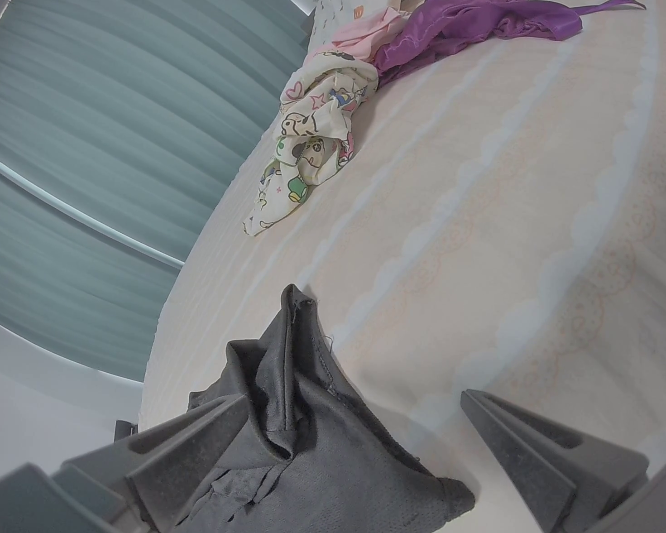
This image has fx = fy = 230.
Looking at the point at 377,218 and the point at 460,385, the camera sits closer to the point at 460,385.
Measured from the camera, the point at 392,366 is 0.12 m away.
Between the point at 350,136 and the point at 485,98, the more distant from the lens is the point at 350,136.
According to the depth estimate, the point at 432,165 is 0.16 m from the camera.
